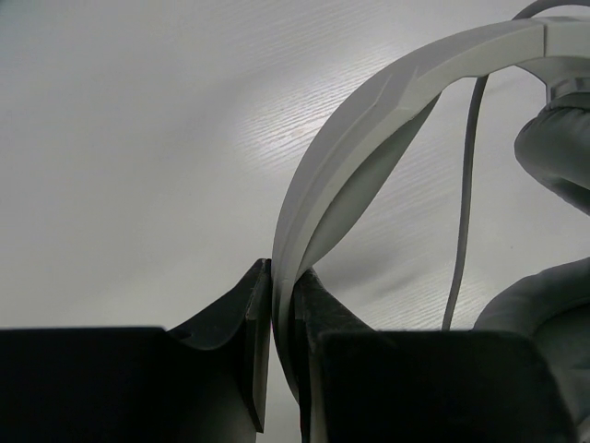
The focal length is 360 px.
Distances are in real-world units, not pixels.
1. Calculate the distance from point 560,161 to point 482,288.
Looks like 25.2 cm.
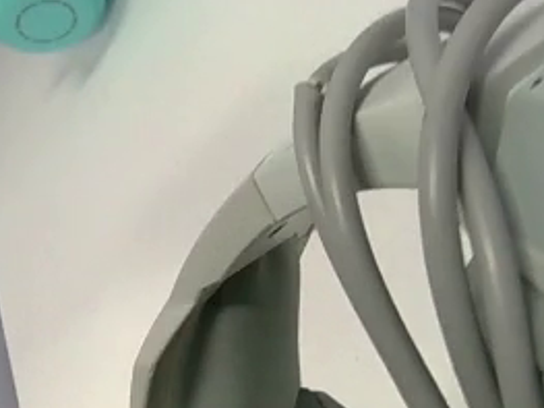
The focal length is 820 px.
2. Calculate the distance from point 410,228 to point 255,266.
Looks like 15.6 cm.
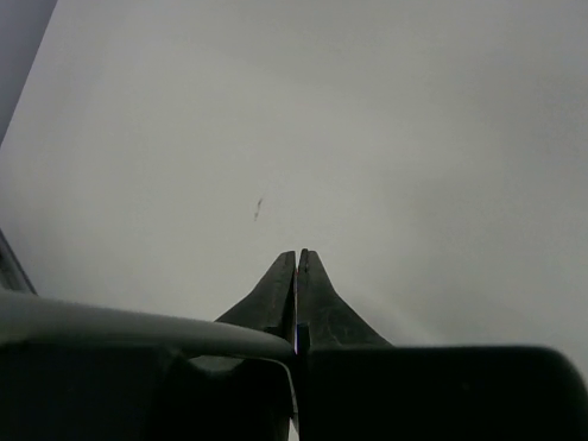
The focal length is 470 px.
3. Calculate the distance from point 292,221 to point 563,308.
Looks like 13.6 cm.
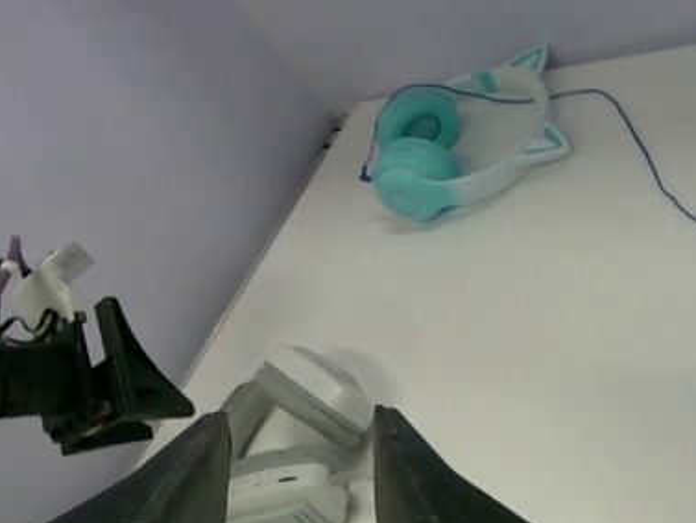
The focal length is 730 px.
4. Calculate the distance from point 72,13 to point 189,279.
Looks like 33.6 cm.
